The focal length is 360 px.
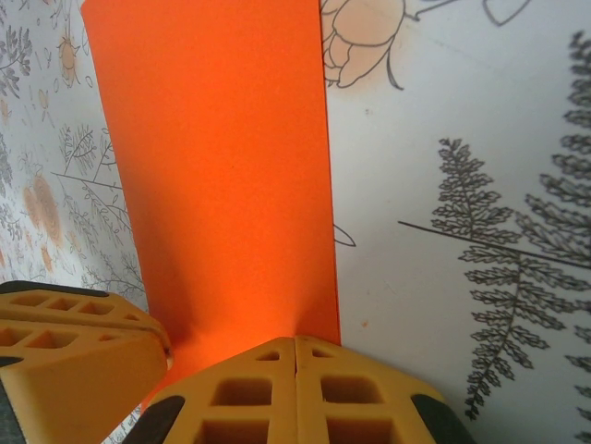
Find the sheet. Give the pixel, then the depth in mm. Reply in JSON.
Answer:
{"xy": [212, 166], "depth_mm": 97}

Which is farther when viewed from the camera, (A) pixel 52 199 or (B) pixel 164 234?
(A) pixel 52 199

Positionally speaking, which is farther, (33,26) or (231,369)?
(33,26)

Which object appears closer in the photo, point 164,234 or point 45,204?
point 164,234

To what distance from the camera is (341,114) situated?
67 mm

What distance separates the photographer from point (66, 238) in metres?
0.211

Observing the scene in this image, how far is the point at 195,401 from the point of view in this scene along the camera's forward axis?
62 mm

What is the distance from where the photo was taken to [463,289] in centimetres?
6.0

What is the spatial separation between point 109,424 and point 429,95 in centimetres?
11.5

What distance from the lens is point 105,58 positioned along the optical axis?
0.120 metres

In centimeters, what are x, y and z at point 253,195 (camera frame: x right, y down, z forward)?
(-1.1, -0.6, 8.9)

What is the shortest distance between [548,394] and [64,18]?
0.179 m

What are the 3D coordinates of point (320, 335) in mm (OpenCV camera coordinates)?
(6, 27, 86)

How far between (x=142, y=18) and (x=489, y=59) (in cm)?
9.2

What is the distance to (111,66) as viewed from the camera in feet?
0.390

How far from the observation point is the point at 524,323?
55 millimetres

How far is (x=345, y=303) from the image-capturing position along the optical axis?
7.8cm

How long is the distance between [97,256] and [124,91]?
0.098 meters
